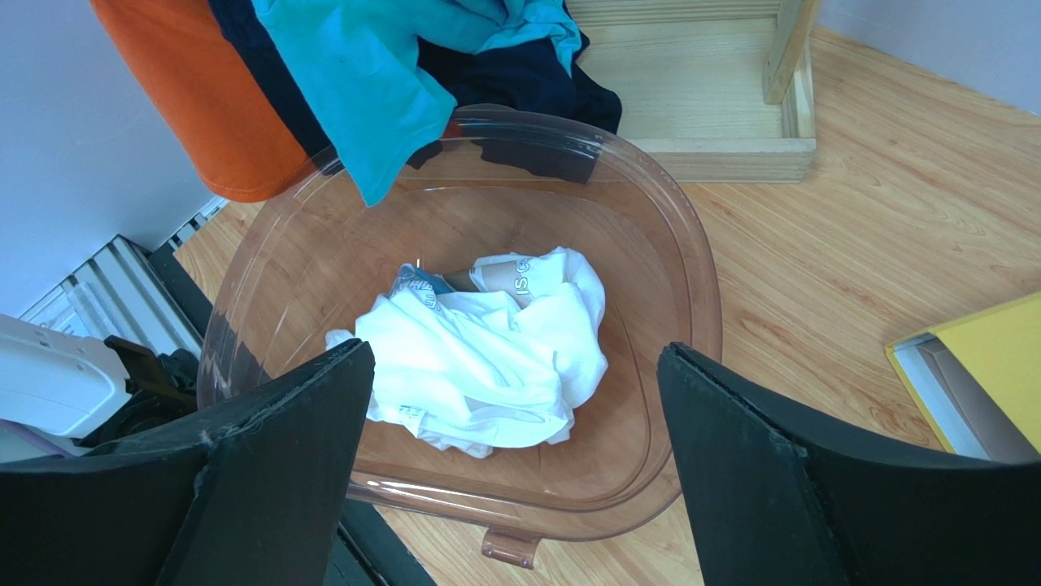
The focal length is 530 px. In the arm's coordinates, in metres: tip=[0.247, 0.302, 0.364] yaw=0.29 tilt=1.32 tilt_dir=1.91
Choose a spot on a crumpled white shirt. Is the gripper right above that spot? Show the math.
Crumpled white shirt: pixel (489, 342)
Where the gripper would land: (584, 473)
Offset right in the picture ≈ -0.065 m
Offset up in the picture ≈ 0.091 m
Picture right, in the arm's axes = (cos(yaw), sin(yaw)) = (cos(0.29), sin(0.29)) = (0.958, 0.286)
Picture up, in the arm's axes = (-sin(yaw), cos(yaw)) = (-0.286, 0.958)
Move = offset right * picture right + offset up * picture up = -0.065 * (0.958, 0.286) + 0.091 * (-0.286, 0.958) = (-0.088, 0.069) m
Target = tip + move = (0.247, 0.302) + (-0.088, 0.069) = (0.159, 0.371) m
Distance to move = sqrt((-0.088)^2 + 0.069^2) = 0.112 m
Lined up (within 0.02 m)? 0.112 >= 0.02, so no
